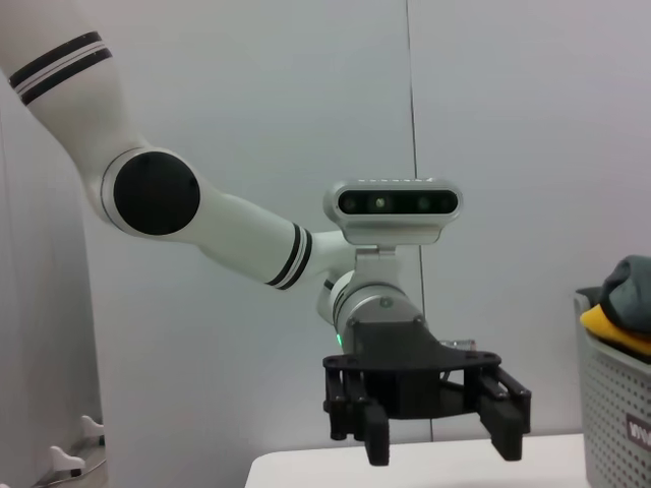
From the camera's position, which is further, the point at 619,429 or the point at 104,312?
the point at 104,312

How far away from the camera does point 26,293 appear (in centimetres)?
250.3

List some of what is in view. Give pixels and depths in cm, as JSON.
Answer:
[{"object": "box", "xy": [610, 406], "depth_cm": 50.8}]

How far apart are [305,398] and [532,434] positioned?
269mm

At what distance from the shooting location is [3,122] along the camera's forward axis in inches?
96.05

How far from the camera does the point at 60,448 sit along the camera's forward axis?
2611mm

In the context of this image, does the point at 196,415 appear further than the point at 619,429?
Yes

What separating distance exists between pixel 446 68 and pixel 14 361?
89.86 inches

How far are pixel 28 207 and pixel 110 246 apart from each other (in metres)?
2.078

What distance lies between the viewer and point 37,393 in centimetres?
251.7

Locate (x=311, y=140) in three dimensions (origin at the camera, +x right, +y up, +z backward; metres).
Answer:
(-0.023, 0.120, -0.702)

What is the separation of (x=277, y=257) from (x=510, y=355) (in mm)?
369

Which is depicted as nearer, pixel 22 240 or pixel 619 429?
pixel 619 429

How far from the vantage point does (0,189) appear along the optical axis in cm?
241.3

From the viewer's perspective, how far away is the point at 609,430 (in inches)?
20.18

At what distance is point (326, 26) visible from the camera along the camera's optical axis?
0.691 metres

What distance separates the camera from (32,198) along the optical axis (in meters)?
2.569

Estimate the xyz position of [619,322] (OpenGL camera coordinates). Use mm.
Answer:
(232, -62, -501)
